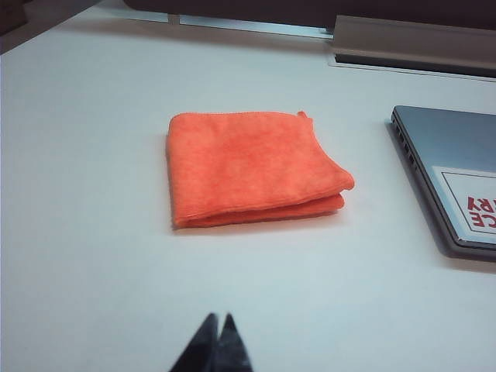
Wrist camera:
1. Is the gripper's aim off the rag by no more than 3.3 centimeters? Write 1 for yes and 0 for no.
0
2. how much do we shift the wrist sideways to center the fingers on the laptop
The left/right displacement of the laptop relative to the tool tip is 19.7 centimeters right.
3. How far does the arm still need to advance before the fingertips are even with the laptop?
Only counting the approach direction, the laptop is forward of the fingertip plane by 24.3 centimeters.
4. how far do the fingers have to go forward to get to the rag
Along where the gripper points, the separation between its tips and the rag is 22.1 centimeters.
